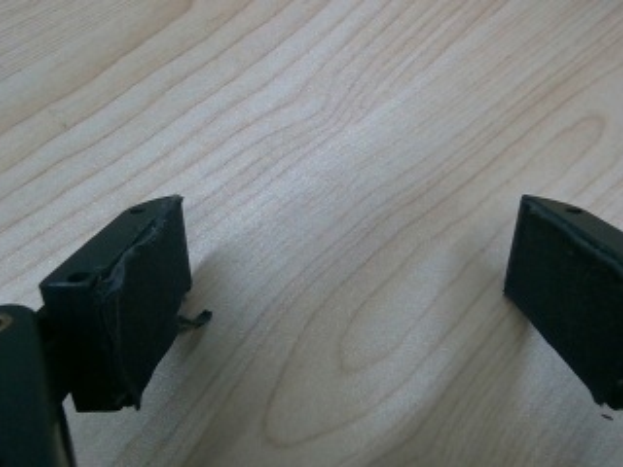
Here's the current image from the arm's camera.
[INFO] spatial distance the surface at column 4, row 94 to the surface at column 36, row 158: 2.8 cm
[INFO] est. distance the surface at column 296, row 288 to the surface at column 384, row 263: 2.2 cm
[INFO] camera depth of the surface at column 4, row 94: 12.6 cm
[INFO] the surface at column 384, row 263 depth from viewpoint: 10.3 cm
[INFO] point-to-point distance the surface at column 291, row 215–the surface at column 398, row 148: 3.6 cm
[INFO] sensor-to-surface at column 36, row 158 distance: 11.6 cm
[INFO] the surface at column 16, row 123/the surface at column 296, row 288 farther from lens: the surface at column 16, row 123
